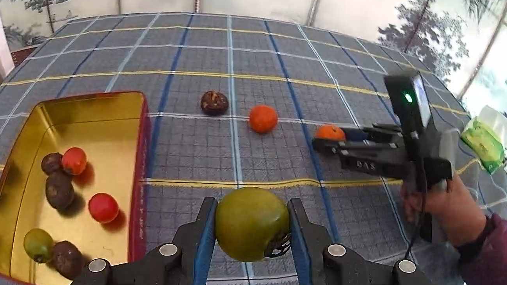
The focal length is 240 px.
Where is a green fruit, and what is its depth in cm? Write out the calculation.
Location: (250, 216)
Edges: (223, 197), (270, 243)
Size in the image = sqrt((270 - 223)**2 + (243 - 197)**2) = 66 px
Physical size ~ 2.9 cm
Depth = focal length * physical size / size in the image = 240 * 2.9 / 66 = 10.5 cm
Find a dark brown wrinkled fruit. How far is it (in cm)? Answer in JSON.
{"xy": [59, 190], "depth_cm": 19.2}
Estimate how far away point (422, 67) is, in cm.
69.6
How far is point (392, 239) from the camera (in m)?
0.24
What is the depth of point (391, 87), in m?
0.20
